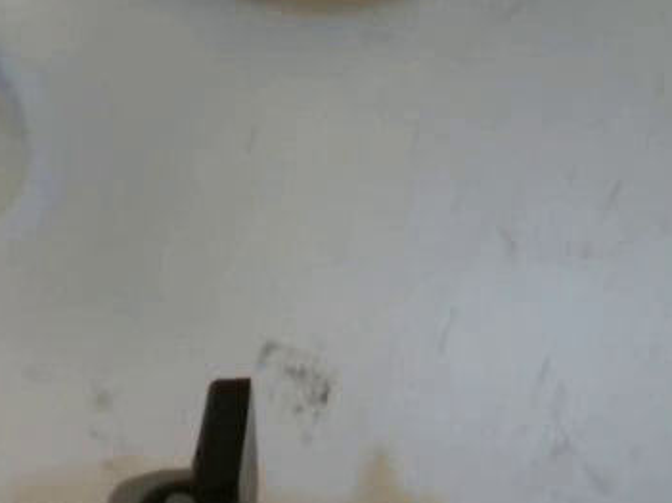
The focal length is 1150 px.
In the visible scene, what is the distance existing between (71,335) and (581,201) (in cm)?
21.7

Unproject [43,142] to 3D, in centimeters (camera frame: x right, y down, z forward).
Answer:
(-12.4, -4.6, 48.6)

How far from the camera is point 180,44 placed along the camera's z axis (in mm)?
492

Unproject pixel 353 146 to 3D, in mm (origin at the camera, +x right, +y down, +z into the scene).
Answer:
(7, -44, 485)

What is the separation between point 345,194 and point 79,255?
11.4cm

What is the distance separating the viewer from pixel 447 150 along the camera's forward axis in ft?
1.59

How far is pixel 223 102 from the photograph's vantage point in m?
0.49

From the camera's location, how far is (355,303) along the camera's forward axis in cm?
47.6

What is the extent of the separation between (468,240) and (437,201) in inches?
0.80

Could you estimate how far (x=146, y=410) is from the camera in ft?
1.55

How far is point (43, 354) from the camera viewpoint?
1.559ft

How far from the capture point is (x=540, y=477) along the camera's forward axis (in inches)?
18.43

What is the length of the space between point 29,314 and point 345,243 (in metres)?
0.13

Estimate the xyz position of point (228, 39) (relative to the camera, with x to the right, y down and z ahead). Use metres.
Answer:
(-0.046, -0.091, 0.491)

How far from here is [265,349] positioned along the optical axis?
1.557 feet

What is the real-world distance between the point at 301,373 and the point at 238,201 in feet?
0.25

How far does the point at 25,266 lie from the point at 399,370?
0.16m

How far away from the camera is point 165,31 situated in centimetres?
49.3
